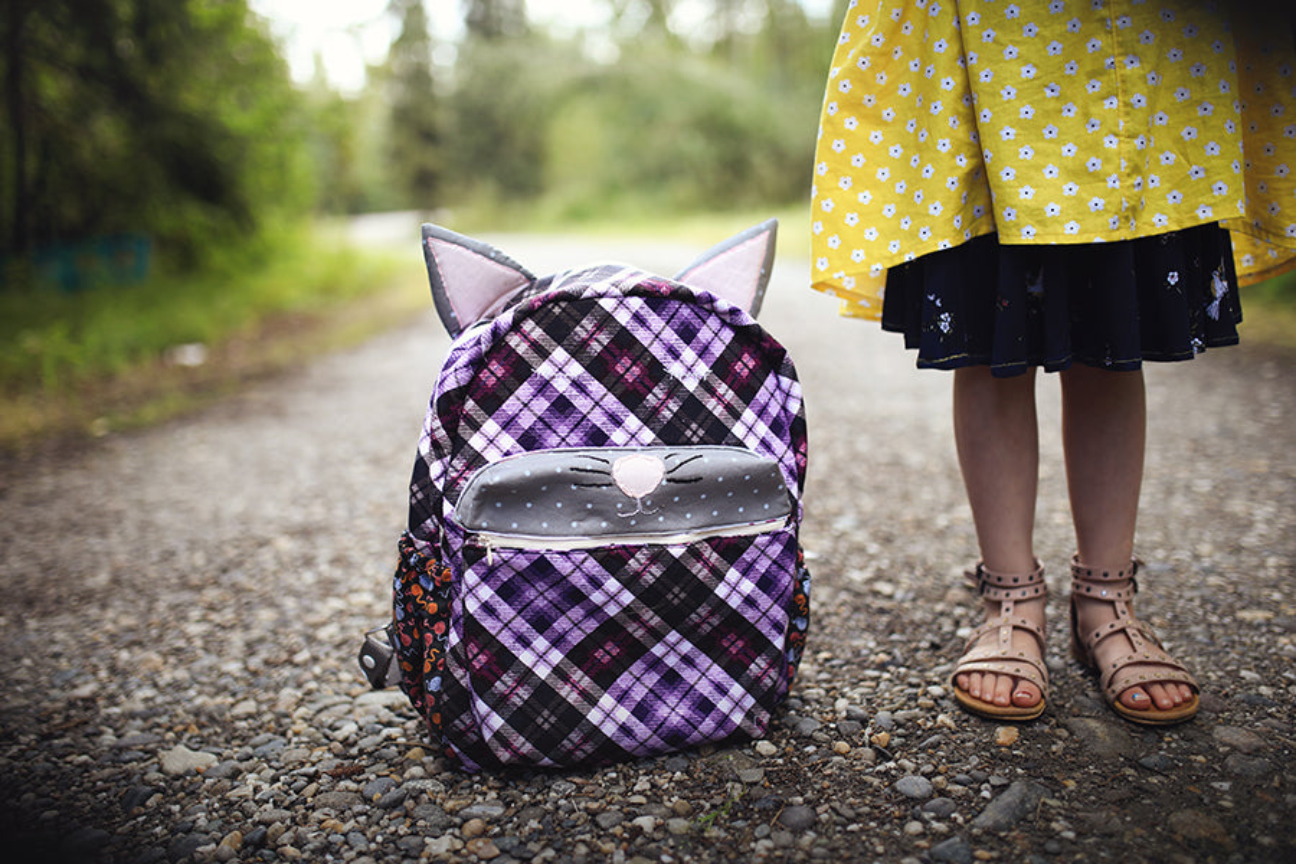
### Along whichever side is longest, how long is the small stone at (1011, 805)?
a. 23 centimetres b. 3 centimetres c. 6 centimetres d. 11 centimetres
c.

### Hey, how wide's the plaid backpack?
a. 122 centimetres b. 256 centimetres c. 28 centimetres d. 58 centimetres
c.

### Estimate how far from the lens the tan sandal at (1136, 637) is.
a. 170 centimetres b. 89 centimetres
b.

